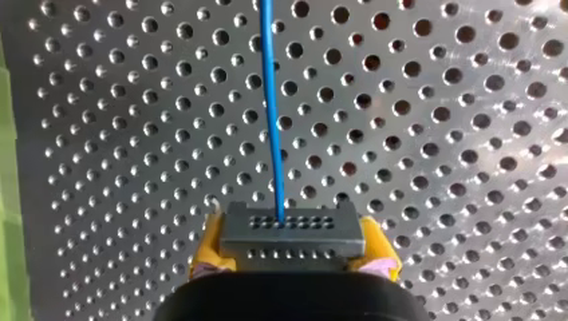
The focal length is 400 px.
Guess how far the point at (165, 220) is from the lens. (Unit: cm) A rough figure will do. about 27 cm
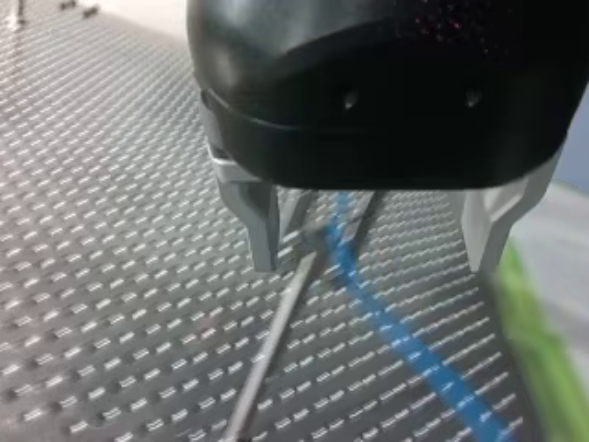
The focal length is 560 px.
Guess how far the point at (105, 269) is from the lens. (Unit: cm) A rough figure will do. about 35 cm
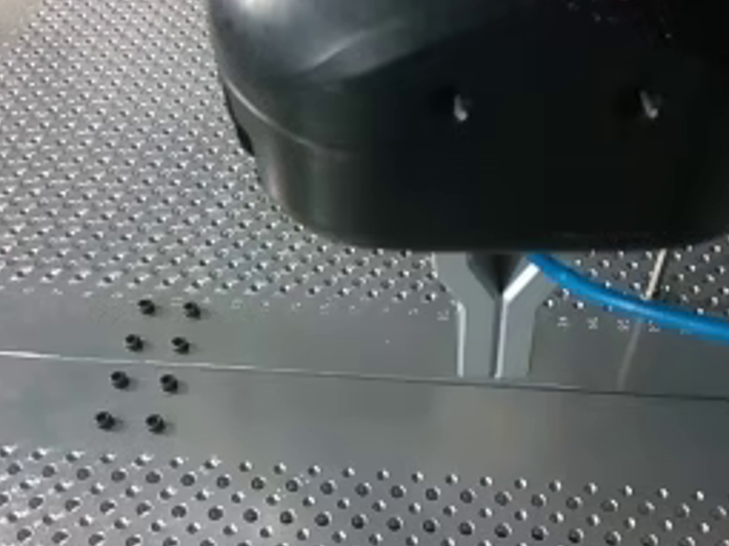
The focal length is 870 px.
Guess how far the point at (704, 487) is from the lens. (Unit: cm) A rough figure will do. about 48 cm
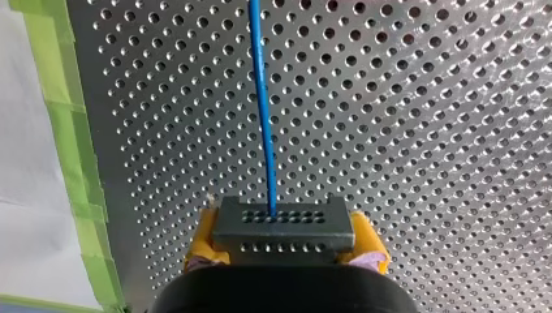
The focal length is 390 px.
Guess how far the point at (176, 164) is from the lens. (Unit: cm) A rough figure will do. about 40 cm
